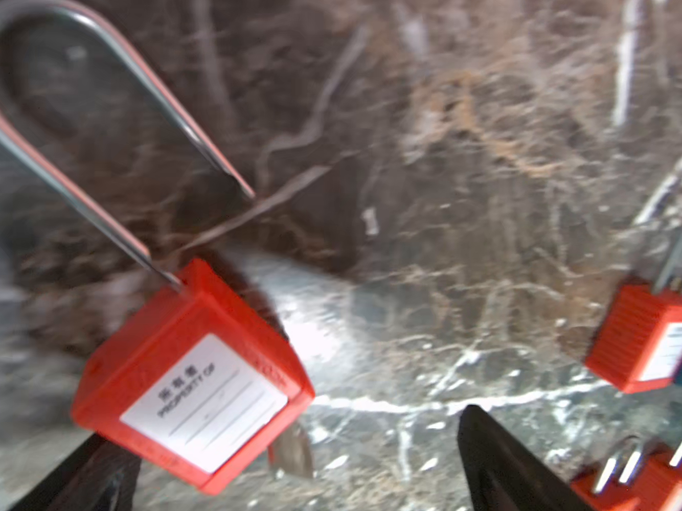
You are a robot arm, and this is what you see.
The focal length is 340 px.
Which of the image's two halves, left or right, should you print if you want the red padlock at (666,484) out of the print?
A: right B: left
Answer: B
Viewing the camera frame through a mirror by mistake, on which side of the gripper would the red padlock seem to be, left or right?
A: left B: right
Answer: A
